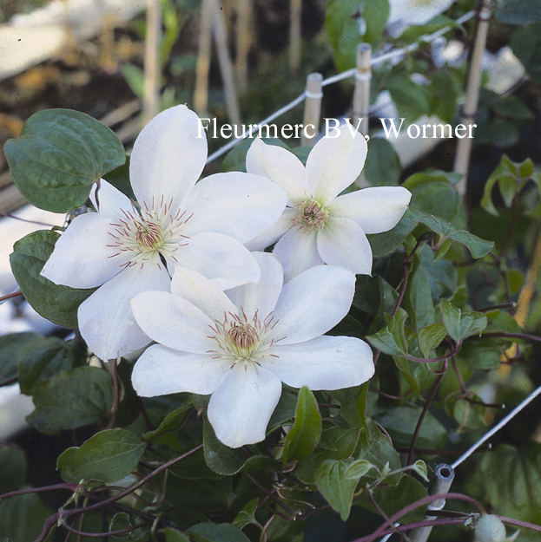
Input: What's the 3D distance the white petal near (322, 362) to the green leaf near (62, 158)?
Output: Around 181 millimeters
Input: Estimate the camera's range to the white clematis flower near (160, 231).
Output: Around 450 millimeters
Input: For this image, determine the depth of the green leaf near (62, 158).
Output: Around 464 millimeters
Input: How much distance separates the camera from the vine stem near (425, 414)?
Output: Around 501 millimeters
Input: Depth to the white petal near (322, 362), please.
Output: Around 432 millimeters
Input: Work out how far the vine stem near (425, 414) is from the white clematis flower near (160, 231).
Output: Around 191 millimeters
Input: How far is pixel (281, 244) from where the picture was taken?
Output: Around 464 millimeters
